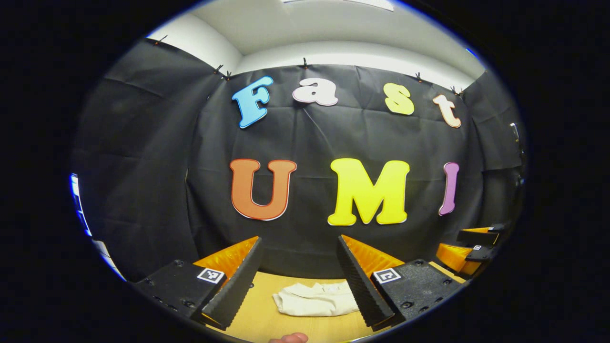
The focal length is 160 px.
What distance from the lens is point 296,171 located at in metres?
0.59

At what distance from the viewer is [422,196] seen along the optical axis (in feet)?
1.66

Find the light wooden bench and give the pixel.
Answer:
[267,317]

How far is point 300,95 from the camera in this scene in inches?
25.07

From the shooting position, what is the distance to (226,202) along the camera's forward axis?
1.969ft

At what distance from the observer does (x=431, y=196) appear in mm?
489

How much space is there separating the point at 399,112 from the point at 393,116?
2.17 inches

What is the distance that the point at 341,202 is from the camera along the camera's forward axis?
1.808ft

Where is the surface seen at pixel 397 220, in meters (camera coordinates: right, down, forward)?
(0.377, 0.209, 0.508)

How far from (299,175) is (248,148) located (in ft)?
0.88

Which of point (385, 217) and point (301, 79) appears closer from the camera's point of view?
point (385, 217)

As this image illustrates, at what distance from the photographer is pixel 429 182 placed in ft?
1.65

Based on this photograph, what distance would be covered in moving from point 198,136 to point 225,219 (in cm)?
50.5

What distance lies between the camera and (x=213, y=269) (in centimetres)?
6.9

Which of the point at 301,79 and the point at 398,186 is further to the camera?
the point at 301,79

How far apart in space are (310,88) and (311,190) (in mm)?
554

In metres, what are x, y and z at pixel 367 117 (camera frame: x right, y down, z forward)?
(0.284, -0.291, 0.597)
